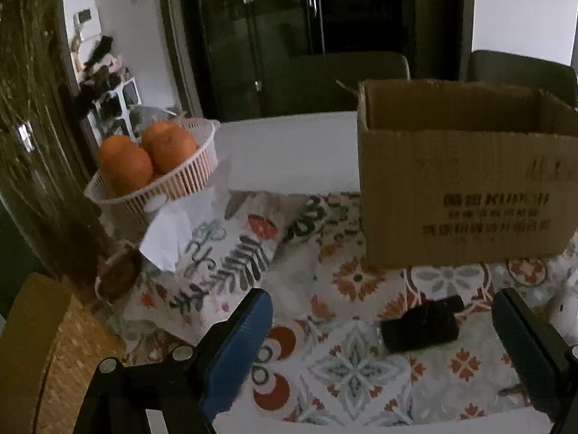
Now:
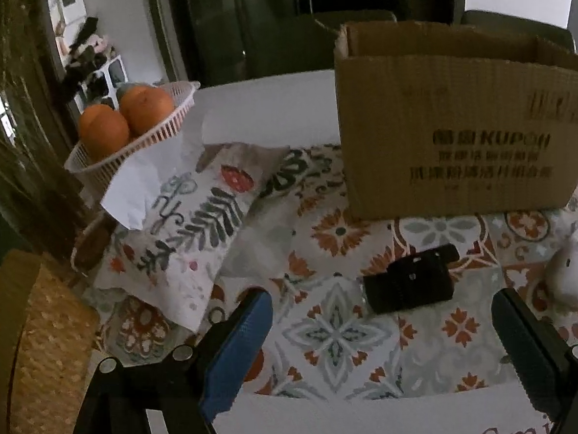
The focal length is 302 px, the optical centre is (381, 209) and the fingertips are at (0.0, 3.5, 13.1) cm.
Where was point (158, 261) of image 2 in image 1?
[193, 303]
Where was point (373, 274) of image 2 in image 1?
[389, 319]
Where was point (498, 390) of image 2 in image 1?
[496, 418]
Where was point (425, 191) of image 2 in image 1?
[435, 243]
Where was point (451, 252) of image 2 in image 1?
[458, 302]
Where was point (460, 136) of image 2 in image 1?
[468, 199]
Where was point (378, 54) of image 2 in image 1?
[397, 125]
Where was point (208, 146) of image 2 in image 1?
[233, 192]
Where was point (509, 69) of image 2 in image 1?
[513, 140]
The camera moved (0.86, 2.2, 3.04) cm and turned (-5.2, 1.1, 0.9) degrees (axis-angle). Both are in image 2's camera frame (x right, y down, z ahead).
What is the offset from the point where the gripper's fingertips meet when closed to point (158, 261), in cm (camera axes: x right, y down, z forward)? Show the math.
Same point in image 1: (193, 303)
Lens distortion: too large to triangulate
Depth by eye ≈ 17.8 cm
Right of the camera ≈ -16.7 cm
Down from the camera ≈ 3.9 cm
From the fingertips = (right, down, depth) − fingertips = (-16.7, 3.9, 17.8) − (0.0, 3.5, 13.1) = (-16.7, 0.4, 4.7) cm
Would the fingertips close on that exact spot? no
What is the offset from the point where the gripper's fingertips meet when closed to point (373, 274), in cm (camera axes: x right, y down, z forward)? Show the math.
Same point in image 1: (389, 319)
Lens distortion: too large to triangulate
Depth by eye ≈ 21.7 cm
Right of the camera = (x − centre x) × depth / focal length = (373 − 381) × 21.7 / 302 = -0.6 cm
Down from the camera = (y − centre y) × depth / focal length = (274 − 209) × 21.7 / 302 = 4.7 cm
From the fingertips = (right, down, depth) − fingertips = (-0.6, 4.7, 21.7) − (0.0, 3.5, 13.1) = (-0.6, 1.2, 8.6) cm
Would the fingertips close on that exact spot? no
